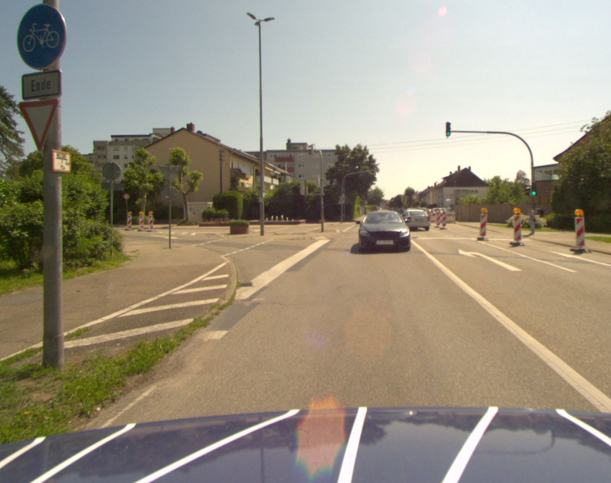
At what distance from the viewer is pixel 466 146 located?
135 ft

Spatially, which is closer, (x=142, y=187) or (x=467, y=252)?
(x=467, y=252)

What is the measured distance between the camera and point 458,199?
49708mm

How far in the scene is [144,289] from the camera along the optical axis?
9.04 metres

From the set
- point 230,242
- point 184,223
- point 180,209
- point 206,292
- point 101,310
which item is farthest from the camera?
point 180,209

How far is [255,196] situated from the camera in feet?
166

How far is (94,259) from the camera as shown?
12.4m

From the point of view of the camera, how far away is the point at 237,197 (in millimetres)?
48066

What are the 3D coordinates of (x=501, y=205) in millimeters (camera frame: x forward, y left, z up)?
(38613, -21225, 3856)

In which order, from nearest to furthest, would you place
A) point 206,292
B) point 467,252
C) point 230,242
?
point 206,292, point 467,252, point 230,242

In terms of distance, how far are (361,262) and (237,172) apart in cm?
4297

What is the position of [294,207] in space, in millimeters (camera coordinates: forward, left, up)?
(49347, 1043, 4303)

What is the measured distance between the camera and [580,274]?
8841 millimetres

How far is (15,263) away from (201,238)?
1338 cm

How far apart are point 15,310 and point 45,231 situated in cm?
307

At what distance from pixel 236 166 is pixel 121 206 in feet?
49.7

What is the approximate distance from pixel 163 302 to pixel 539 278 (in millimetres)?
8147

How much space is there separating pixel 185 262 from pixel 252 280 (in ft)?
13.8

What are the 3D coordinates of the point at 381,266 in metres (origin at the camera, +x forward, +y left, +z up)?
(11.11, -2.30, -0.71)

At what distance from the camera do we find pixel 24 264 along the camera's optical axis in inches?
416

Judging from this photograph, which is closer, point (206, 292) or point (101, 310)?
point (101, 310)

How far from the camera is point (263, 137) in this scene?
76.1ft

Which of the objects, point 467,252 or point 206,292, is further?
point 467,252
